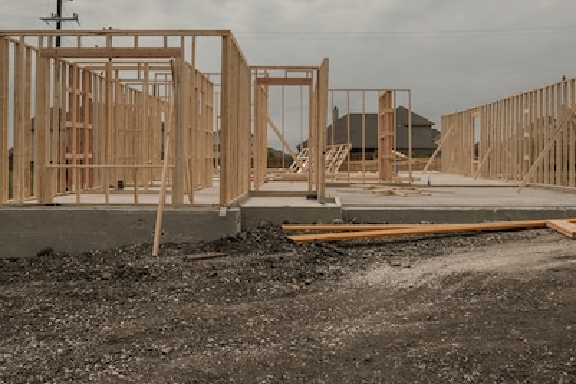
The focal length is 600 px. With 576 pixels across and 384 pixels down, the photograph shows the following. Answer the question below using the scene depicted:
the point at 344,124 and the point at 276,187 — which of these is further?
the point at 344,124

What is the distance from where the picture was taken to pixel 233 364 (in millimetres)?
4201

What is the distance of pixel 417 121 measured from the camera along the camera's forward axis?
51.2m

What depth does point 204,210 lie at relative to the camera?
831 centimetres

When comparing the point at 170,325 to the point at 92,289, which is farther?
the point at 92,289

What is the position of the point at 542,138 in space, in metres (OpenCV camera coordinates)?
(6.41, -1.34, 14.83)

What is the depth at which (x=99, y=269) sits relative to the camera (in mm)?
7262

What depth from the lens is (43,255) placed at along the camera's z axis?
8.28 meters

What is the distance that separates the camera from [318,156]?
34.4 ft

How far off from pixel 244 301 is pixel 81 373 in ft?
6.50

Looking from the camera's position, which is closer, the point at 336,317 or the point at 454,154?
the point at 336,317

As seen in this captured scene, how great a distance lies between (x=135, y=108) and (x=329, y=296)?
806 cm

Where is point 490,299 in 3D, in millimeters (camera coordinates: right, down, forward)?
(1746, 926, 5164)

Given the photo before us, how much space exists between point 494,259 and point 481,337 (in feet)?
7.60

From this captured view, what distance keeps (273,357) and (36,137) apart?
5535mm

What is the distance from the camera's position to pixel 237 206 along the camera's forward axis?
8.91 meters

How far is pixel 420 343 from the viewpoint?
4373 millimetres

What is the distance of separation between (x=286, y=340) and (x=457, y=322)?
4.41 feet

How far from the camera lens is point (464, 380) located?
12.3 ft

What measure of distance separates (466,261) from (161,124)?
27.7 ft

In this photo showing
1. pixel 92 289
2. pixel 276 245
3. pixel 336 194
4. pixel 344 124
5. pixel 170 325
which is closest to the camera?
pixel 170 325

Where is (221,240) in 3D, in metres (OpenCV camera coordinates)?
(-0.89, 0.65, 8.17)

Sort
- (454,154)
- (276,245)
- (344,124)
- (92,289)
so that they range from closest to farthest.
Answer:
1. (92,289)
2. (276,245)
3. (454,154)
4. (344,124)
